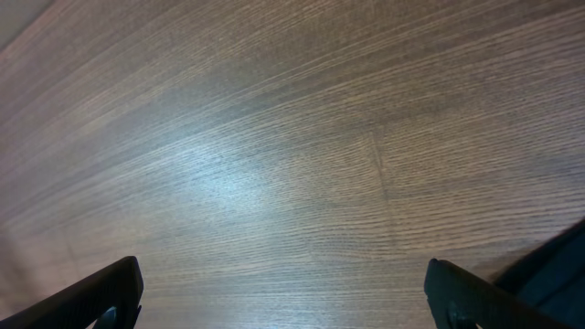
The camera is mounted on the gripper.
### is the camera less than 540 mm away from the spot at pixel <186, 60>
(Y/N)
Y

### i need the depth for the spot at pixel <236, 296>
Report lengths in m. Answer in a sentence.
The depth of the spot at pixel <236, 296> is 0.306 m.

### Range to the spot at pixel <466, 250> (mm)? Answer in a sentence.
The spot at pixel <466, 250> lies at roughly 217 mm from the camera.

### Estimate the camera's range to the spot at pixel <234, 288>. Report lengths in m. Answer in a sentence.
The spot at pixel <234, 288> is at a depth of 0.307 m.

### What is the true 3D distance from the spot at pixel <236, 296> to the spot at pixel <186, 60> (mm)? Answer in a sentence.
The spot at pixel <186, 60> lies at a distance from the spot at pixel <236, 296> of about 249 mm.

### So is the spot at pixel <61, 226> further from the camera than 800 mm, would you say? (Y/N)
N

